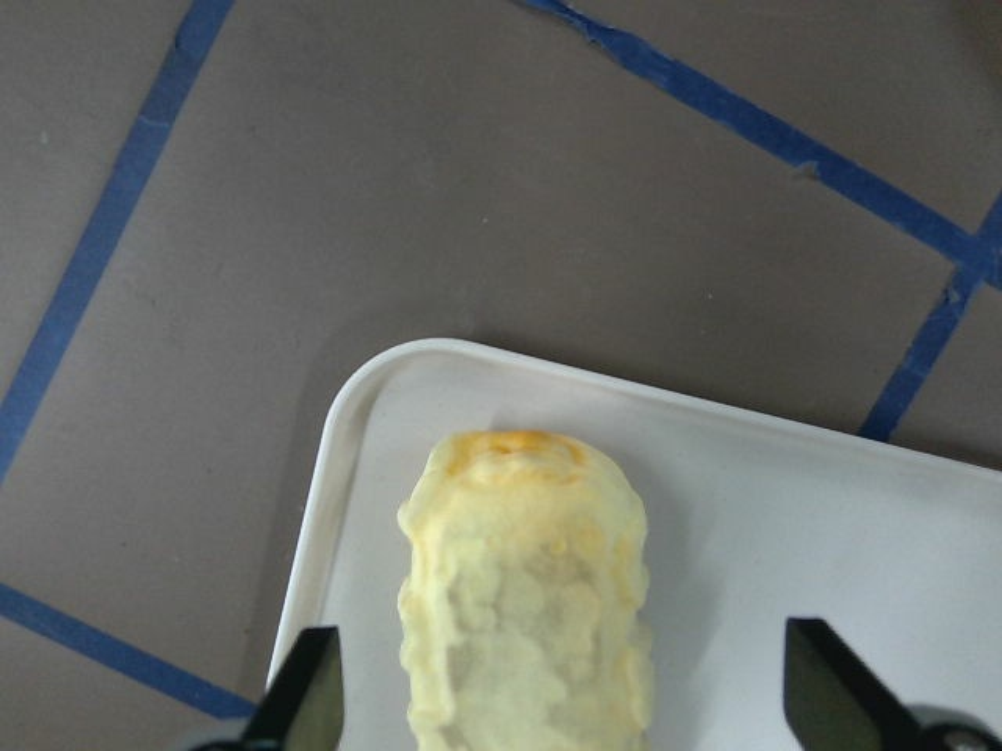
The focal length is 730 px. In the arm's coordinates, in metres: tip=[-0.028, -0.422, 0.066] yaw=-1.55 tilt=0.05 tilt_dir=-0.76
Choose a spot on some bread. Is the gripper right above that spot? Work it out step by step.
Bread: pixel (526, 650)
Where the gripper would land: (547, 595)
Gap right in the picture: about -0.006 m
Gap up in the picture: about -0.014 m
Picture right, in the arm's axes = (cos(yaw), sin(yaw)) = (cos(-1.55), sin(-1.55)) = (0.021, -1.000)
Picture up, in the arm's axes = (-sin(yaw), cos(yaw)) = (1.000, 0.021)
Move = gap right * picture right + gap up * picture up = -0.006 * (0.021, -1.000) + (-0.014) * (1.000, 0.021) = (-0.014, 0.006) m
Goal = tip + move = (-0.028, -0.422) + (-0.014, 0.006) = (-0.042, -0.416) m
Length of the move = sqrt((-0.014)^2 + 0.006^2) = 0.015 m
Lined up (within 0.02 m)? 0.015 < 0.02, so yes
